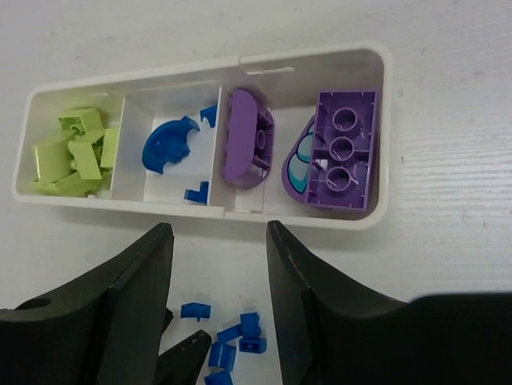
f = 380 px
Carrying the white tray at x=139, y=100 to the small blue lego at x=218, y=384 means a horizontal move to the right in the frame.
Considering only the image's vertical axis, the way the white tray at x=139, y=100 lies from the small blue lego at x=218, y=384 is up.
